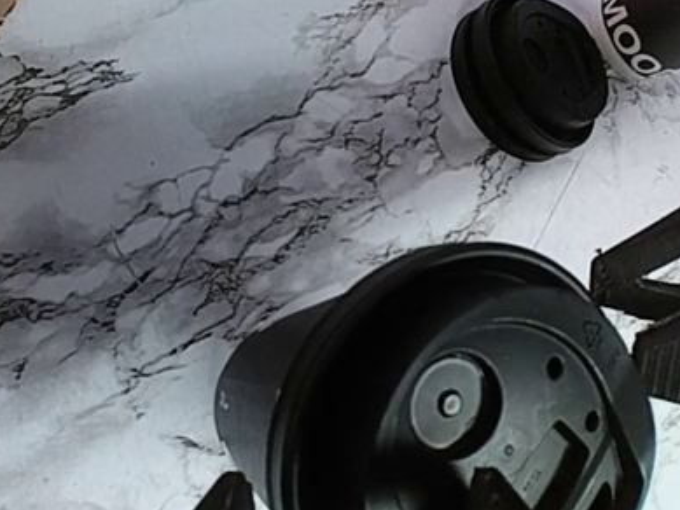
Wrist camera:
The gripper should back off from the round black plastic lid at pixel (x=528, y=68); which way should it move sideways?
Left
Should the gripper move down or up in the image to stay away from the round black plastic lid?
Down
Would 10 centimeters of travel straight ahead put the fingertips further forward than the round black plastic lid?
No
